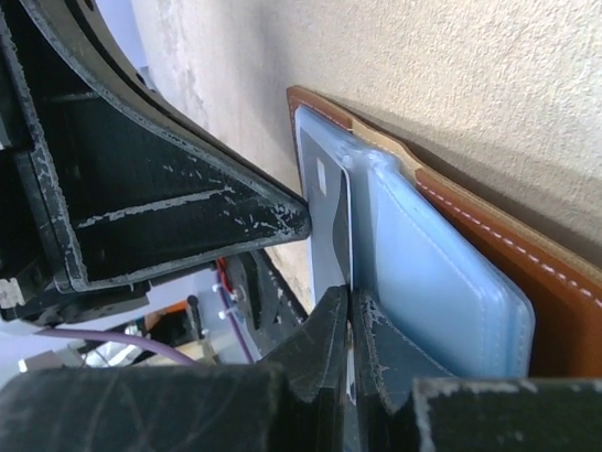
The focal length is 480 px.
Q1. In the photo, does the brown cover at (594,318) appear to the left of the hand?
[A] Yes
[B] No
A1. B

